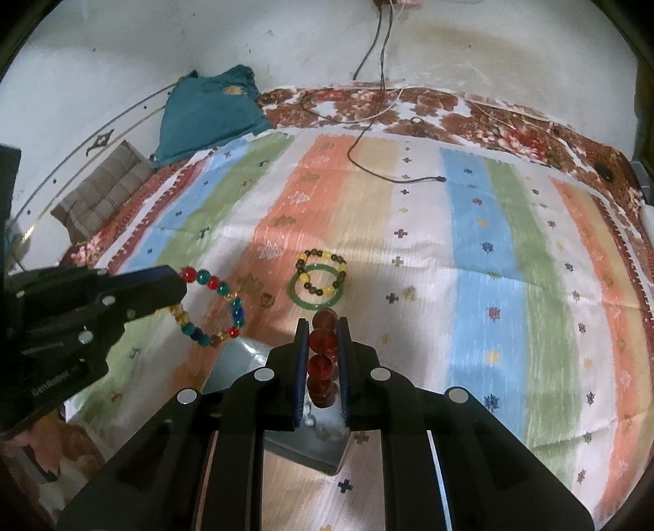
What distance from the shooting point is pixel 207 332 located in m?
0.29

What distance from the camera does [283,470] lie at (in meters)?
0.19

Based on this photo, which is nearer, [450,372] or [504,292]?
[450,372]

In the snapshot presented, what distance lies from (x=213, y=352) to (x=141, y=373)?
4.91 inches

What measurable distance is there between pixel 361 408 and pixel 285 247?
0.33 meters

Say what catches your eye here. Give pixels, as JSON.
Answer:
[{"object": "red bead bracelet", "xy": [323, 355]}]

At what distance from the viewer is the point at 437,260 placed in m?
0.33

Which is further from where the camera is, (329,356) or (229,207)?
(229,207)

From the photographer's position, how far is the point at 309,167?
507 mm

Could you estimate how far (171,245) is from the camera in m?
0.41

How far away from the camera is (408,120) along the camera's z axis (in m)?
0.62

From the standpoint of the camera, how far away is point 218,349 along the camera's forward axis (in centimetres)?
27.5

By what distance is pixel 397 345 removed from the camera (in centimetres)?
26.7

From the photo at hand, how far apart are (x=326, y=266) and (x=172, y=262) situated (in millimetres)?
275

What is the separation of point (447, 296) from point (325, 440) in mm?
222

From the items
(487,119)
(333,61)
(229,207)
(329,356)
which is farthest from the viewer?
(333,61)

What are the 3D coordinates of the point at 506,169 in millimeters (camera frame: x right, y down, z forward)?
(441, -242, 465)

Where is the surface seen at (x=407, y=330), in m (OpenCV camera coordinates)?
(0.094, 0.073, 0.276)
